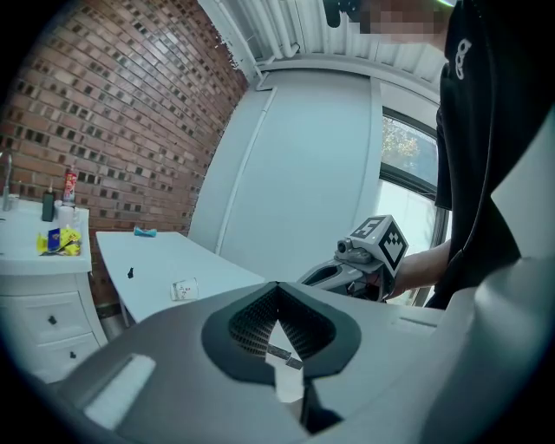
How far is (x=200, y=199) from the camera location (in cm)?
110.4

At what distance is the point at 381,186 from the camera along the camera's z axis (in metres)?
1.01

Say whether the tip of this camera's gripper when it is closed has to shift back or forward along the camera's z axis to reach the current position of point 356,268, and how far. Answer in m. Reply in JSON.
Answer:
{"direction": "forward", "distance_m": 0.051}

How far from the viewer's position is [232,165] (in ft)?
3.42

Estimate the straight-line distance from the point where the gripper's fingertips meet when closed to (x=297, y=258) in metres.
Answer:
0.79

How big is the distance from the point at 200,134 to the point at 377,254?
1339mm

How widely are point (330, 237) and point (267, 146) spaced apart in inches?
33.50

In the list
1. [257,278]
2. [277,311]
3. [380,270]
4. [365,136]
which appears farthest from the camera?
[365,136]

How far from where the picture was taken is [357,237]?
187 millimetres

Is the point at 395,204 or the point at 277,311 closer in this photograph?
the point at 277,311

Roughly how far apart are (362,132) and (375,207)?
0.65m

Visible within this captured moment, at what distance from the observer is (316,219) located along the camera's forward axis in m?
0.85

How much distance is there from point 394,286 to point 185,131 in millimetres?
1333

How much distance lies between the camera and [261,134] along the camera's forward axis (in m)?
1.00

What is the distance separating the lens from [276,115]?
98.6 cm

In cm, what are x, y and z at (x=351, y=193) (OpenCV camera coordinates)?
(48.8, -17.8, 79.9)

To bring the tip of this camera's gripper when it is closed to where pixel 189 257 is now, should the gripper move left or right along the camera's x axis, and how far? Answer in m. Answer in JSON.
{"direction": "left", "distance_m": 0.496}

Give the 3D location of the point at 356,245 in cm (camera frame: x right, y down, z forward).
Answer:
(12.4, 4.0, 18.7)

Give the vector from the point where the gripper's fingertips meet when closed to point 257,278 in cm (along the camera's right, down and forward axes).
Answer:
(-12.5, 28.0, 59.3)

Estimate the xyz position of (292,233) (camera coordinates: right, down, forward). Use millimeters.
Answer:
(96, 91, 880)

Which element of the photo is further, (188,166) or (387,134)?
(387,134)

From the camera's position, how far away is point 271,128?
0.98 metres

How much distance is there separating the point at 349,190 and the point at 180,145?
1.28 m

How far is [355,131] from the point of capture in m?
0.81

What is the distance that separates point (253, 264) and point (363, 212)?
83.5 cm

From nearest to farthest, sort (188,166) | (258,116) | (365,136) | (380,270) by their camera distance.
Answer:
(380,270)
(365,136)
(188,166)
(258,116)

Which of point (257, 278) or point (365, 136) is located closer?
point (257, 278)
